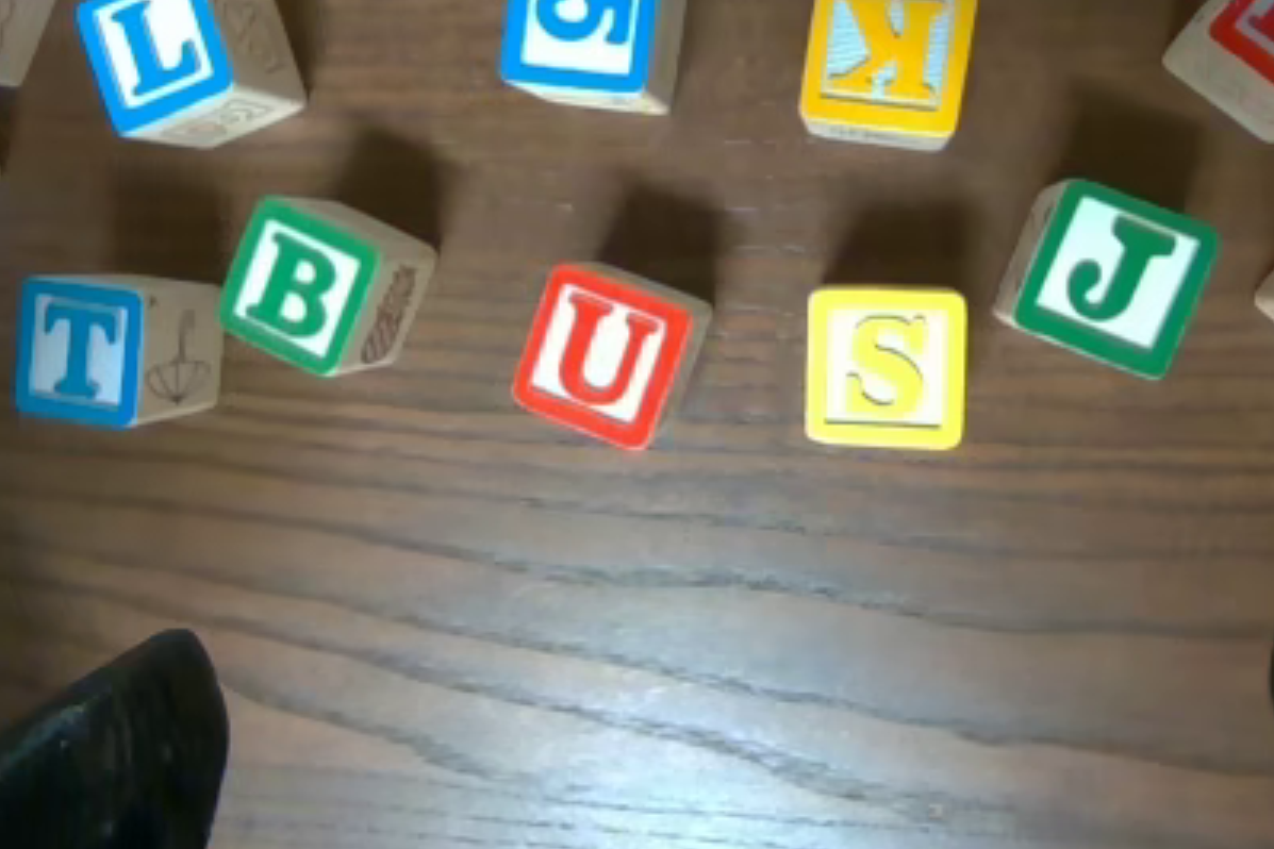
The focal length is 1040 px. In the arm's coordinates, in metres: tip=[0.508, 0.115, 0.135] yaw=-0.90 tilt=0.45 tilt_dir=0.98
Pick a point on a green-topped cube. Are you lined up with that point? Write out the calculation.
Green-topped cube: pixel (1112, 263)
Going straight down, the gripper lands at: (807, 474)
Error right in the image ≈ 0.059 m
Error up in the image ≈ 0.045 m
Image right, in the arm's axes = (cos(yaw), sin(yaw)) = (cos(-0.90), sin(-0.90)) = (0.622, -0.783)
Image up, in the arm's axes = (-sin(yaw), cos(yaw)) = (0.783, 0.622)
Move = error right × image right + error up × image up = 0.059 × (0.622, -0.783) + 0.045 × (0.783, 0.622) = (0.072, -0.018) m
New position = tip + move = (0.508, 0.115) + (0.072, -0.018) = (0.580, 0.097) m
Distance to move = √(0.072² + (-0.018)²) = 0.074 m
Lined up (within 0.02 m)? 0.074 ≥ 0.02, so no
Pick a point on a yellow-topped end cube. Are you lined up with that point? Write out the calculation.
Yellow-topped end cube: pixel (886, 384)
Going straight down, the gripper lands at: (807, 474)
Error right in the image ≈ 0.017 m
Error up in the image ≈ 0.022 m
Image right, in the arm's axes = (cos(yaw), sin(yaw)) = (cos(-0.90), sin(-0.90)) = (0.622, -0.783)
Image up, in the arm's axes = (-sin(yaw), cos(yaw)) = (0.783, 0.622)
Move = error right × image right + error up × image up = 0.017 × (0.622, -0.783) + 0.022 × (0.783, 0.622) = (0.028, 0.000) m
New position = tip + move = (0.508, 0.115) + (0.028, 0.000) = (0.536, 0.115) m
Distance to move = √(0.028² + 0.000²) = 0.028 m
Lined up (within 0.02 m)? 0.028 ≥ 0.02, so no
